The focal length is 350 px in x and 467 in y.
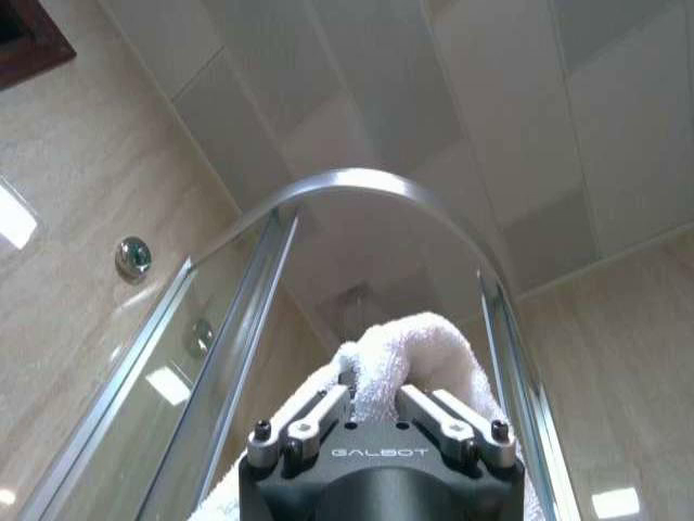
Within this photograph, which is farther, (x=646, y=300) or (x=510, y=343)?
(x=646, y=300)

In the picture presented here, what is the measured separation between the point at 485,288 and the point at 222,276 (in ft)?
2.599

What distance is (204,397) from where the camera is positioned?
59.2cm

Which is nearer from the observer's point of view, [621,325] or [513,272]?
[621,325]

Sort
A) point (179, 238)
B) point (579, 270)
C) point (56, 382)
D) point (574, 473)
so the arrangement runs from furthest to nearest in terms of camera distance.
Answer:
1. point (579, 270)
2. point (179, 238)
3. point (574, 473)
4. point (56, 382)

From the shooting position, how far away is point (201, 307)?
1117 millimetres

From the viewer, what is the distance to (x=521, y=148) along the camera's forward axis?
118.4 cm

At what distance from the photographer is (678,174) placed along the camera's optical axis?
3.824 feet

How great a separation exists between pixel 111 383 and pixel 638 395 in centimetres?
143.1

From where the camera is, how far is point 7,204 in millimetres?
781

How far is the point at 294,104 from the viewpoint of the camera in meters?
1.217

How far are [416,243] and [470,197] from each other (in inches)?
9.37

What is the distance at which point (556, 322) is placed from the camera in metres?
1.324

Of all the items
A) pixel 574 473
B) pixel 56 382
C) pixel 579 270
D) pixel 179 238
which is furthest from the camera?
pixel 579 270

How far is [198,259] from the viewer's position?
1.117m

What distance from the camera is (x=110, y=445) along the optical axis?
0.772 m

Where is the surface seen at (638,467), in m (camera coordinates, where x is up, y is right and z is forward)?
(-0.400, 0.760, 0.931)

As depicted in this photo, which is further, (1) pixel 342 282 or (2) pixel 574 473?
(1) pixel 342 282

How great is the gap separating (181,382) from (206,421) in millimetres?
477

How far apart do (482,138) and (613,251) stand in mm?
631

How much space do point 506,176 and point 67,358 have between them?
1.326 m

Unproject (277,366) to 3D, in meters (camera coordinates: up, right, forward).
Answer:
(-0.298, -0.294, 1.402)

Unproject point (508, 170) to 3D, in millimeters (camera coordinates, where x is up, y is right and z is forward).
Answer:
(248, 546, 1228)
